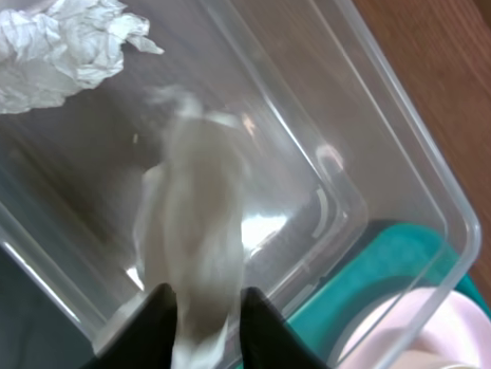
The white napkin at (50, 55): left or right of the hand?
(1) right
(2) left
2
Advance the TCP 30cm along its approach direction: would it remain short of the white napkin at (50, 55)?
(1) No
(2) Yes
1
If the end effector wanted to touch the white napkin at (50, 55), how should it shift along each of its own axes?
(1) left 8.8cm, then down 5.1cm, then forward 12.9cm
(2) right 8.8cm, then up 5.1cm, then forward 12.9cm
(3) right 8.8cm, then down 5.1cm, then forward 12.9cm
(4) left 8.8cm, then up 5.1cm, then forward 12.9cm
4
